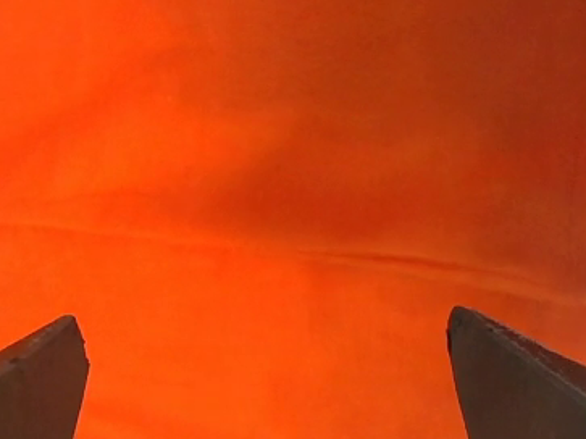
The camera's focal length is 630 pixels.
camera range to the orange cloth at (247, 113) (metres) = 0.201
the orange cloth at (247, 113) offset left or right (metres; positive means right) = -0.007
